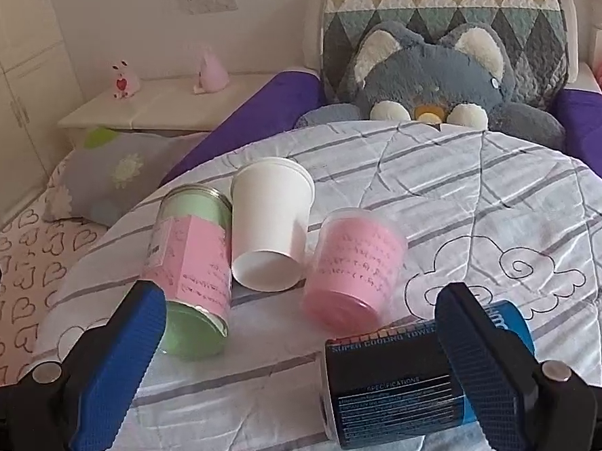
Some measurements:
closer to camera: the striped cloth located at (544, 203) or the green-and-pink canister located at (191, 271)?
green-and-pink canister
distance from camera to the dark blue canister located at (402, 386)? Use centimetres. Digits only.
17.9
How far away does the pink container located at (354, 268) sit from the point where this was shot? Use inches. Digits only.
10.1
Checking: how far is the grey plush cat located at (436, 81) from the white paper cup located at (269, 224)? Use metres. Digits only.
0.715
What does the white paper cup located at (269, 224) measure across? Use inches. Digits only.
2.3
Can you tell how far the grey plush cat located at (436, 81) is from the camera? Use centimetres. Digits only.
88.8
